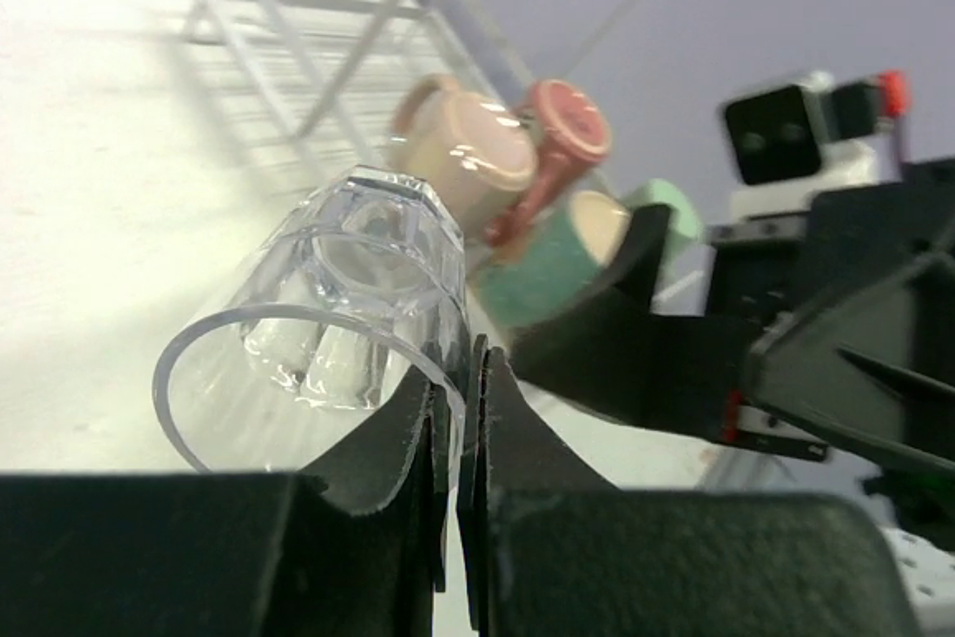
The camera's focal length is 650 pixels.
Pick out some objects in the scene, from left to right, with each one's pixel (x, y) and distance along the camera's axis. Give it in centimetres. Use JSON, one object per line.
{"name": "beige mug", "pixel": [477, 157], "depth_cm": 41.0}
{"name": "pink cup", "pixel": [571, 136], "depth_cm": 50.7}

